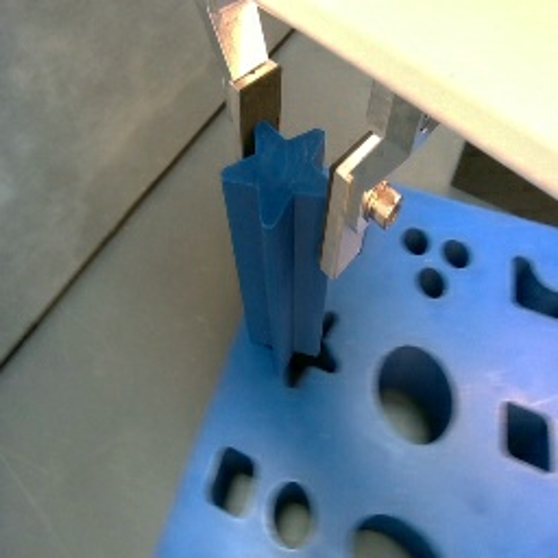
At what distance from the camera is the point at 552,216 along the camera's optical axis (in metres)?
0.282

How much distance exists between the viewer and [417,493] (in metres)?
0.166

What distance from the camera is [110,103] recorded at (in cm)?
32.2

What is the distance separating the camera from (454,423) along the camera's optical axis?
7.04 inches

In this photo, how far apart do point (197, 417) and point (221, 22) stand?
0.192m

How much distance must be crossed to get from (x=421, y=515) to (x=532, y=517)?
0.050m

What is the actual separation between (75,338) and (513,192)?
381 millimetres

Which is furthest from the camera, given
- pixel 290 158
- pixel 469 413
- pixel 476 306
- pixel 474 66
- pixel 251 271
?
pixel 476 306

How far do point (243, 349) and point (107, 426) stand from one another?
0.118 metres

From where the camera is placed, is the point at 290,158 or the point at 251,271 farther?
the point at 251,271

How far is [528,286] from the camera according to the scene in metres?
0.222

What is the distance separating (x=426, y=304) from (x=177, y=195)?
0.802ft

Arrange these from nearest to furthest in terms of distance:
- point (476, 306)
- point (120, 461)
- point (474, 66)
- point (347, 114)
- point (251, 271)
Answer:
point (474, 66), point (251, 271), point (476, 306), point (120, 461), point (347, 114)

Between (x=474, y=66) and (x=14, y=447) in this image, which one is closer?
(x=474, y=66)

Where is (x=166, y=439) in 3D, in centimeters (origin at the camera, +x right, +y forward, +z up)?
(-7.4, 23.8, -8.3)

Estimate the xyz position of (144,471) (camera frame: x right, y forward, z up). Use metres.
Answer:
(-0.086, 0.229, -0.097)

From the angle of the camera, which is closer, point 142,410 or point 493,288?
point 493,288

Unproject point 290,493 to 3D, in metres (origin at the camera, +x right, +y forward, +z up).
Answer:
(0.011, 0.193, -0.090)

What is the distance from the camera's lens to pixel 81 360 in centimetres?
27.0

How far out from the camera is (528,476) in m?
0.166

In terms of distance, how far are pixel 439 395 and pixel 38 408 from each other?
0.926 feet

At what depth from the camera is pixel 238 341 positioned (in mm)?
211

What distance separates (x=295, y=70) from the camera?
16.63 inches
